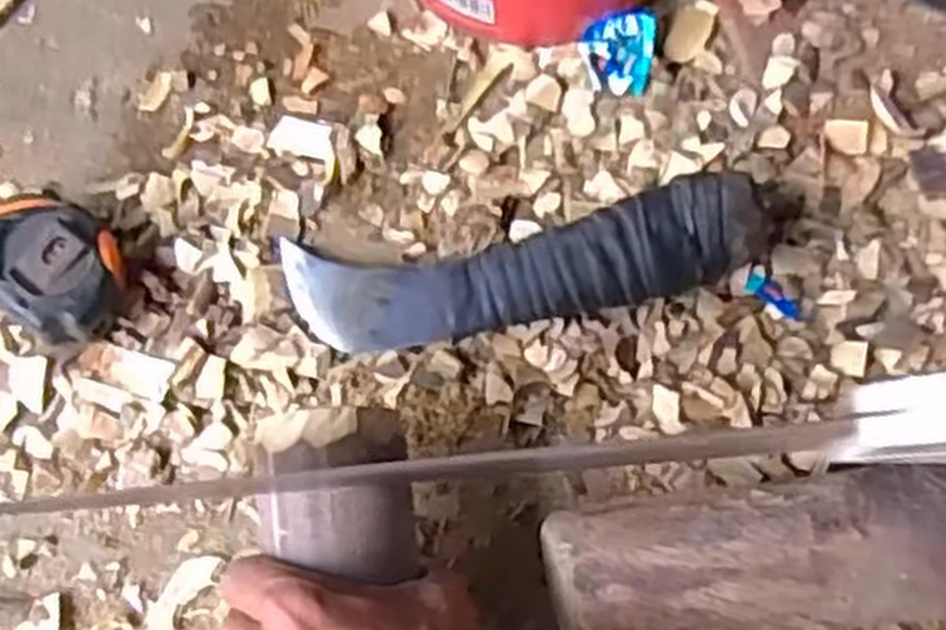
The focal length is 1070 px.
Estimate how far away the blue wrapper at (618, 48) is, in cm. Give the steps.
Endpoints: (620, 12), (620, 97)
Physical span ≈ 4.0 cm
Apparent span = 97 − 12 = 85 px
Depth = focal length × physical span / apparent span = 1070 × 4.0 / 85 = 50.4 cm
